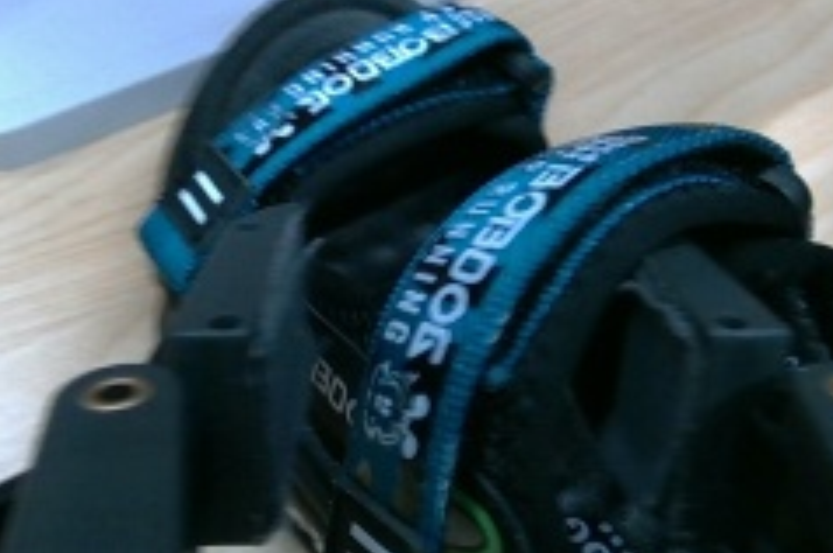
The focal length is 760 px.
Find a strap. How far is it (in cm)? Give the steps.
Location: (404, 68)
Opposite edges: (141, 228), (528, 39)
Apparent span = √((528 − 141)² + (228 − 39)²) = 431 px
Real span ≈ 7.3 cm
Distance = focal length × real span / apparent span = 760 × 7.3 / 431 = 12.9 cm
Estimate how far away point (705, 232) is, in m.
0.090
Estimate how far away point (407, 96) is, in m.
0.123
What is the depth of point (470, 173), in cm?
13.1
